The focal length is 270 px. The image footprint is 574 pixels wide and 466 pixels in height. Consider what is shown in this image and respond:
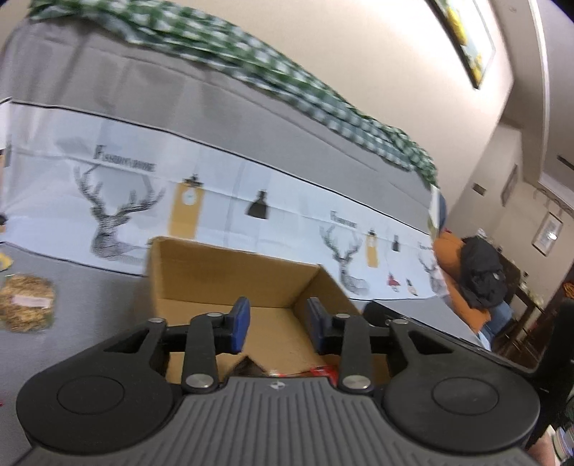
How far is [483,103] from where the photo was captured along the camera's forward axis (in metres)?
1.25

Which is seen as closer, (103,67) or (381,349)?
(381,349)

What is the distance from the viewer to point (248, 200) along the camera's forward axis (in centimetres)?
59.8

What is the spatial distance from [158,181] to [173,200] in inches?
2.01

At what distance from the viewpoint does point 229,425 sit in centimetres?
4.5

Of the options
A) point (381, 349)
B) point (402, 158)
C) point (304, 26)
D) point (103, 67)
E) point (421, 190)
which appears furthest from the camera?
point (421, 190)

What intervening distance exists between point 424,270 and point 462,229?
83.13 inches

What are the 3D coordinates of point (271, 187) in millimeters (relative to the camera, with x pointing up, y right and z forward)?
(125, -18, 627)

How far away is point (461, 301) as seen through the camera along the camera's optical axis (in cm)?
96.9

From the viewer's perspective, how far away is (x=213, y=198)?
1.806ft

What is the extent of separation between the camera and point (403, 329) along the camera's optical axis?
3.36 inches

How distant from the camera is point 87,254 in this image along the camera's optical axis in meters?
0.35

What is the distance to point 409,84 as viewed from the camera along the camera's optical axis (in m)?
0.90

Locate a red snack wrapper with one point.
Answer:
[321,373]

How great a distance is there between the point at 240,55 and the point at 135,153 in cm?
30.2

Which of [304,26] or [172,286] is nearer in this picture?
[172,286]

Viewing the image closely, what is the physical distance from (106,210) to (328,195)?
566 mm

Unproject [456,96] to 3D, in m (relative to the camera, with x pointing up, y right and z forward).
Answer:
(0.802, 0.994, 1.081)
